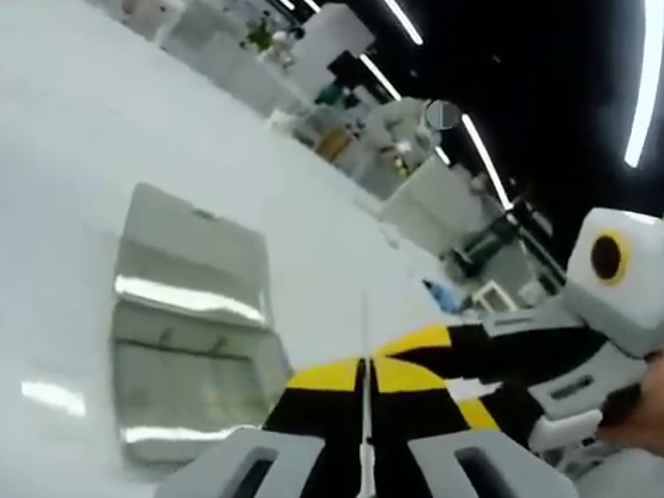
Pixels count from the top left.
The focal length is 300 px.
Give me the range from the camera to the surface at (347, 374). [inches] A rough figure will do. 4 in.
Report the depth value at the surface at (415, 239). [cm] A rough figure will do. 149 cm.
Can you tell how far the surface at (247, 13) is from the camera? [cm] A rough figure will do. 382 cm.
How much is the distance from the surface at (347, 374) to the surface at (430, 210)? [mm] 1383 mm.
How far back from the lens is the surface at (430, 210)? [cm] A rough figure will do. 138 cm.
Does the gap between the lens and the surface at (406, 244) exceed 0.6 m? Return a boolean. True
